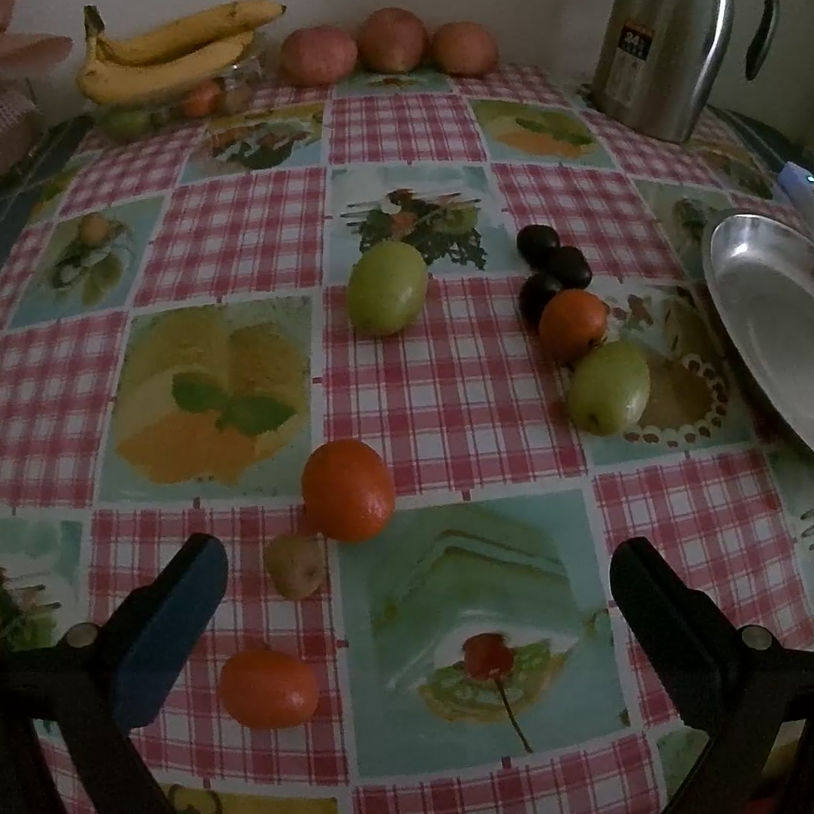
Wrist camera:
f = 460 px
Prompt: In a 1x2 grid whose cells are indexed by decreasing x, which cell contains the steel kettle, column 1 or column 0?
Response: column 0

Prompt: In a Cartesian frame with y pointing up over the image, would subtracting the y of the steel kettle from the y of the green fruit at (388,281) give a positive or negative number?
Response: negative

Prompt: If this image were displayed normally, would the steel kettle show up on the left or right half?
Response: right

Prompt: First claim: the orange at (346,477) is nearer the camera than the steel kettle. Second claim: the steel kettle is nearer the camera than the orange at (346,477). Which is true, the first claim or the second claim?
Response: the first claim

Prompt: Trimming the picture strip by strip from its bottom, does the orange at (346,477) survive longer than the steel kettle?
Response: no

